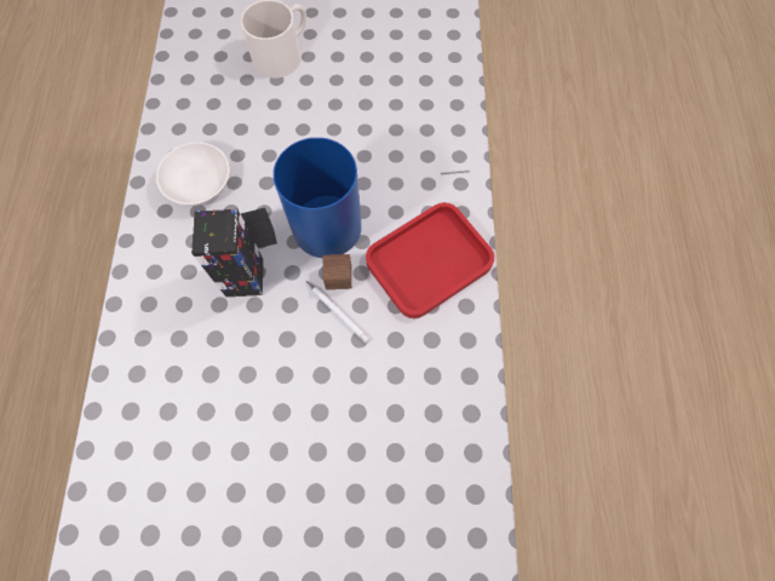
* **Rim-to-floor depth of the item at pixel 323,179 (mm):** 152
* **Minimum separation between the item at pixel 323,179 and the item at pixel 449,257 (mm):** 26
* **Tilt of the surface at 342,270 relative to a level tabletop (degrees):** 0
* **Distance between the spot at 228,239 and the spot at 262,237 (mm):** 162
